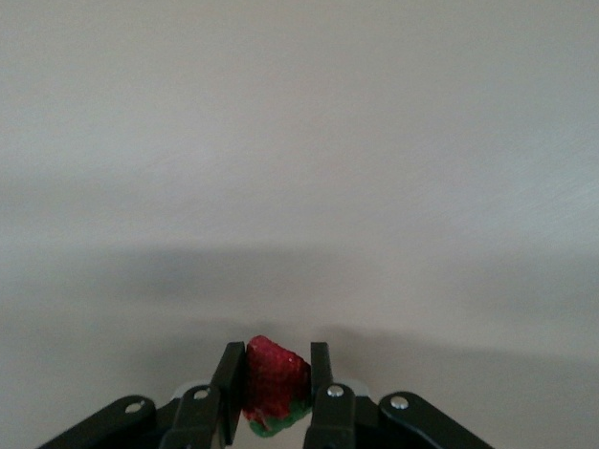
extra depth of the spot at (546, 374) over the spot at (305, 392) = 0.048 meters
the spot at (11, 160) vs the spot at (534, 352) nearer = the spot at (534, 352)
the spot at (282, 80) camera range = 0.221 meters
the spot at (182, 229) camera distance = 0.230 meters
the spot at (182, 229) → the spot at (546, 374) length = 0.219 meters
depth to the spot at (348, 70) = 0.214 meters
